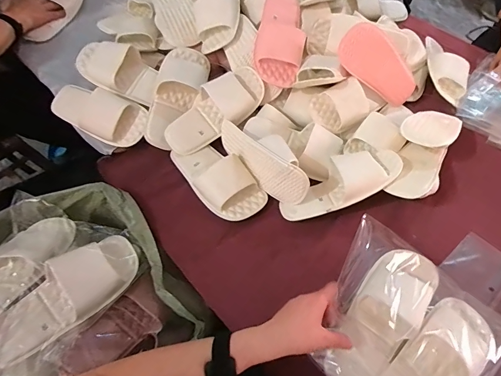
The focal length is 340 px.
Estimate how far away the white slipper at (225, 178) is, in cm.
65.4
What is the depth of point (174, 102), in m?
0.720
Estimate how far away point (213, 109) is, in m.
0.706
